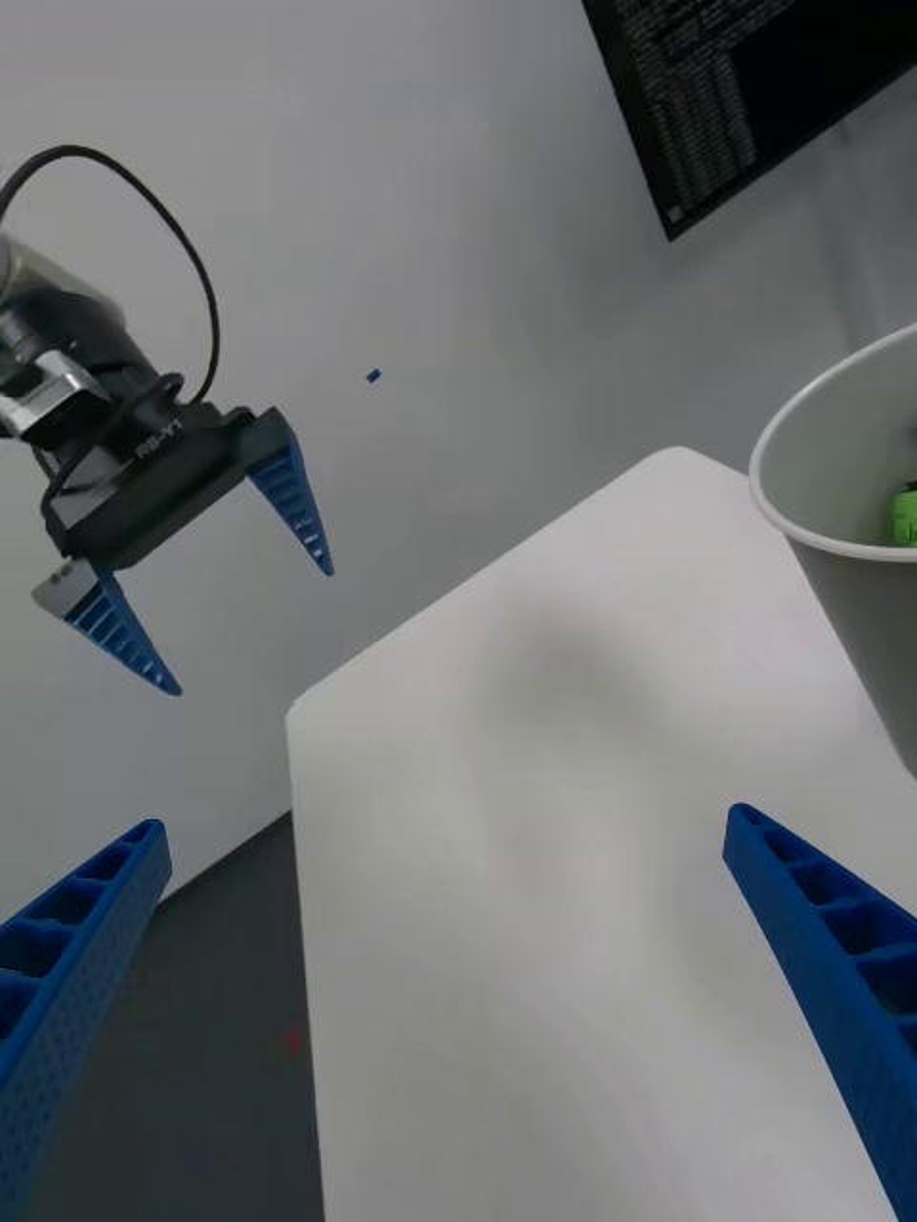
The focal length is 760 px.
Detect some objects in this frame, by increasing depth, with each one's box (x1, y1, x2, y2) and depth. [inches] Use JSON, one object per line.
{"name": "white bucket", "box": [751, 327, 917, 775], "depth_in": 17.4}
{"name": "black monitor", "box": [585, 0, 917, 239], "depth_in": 49.7}

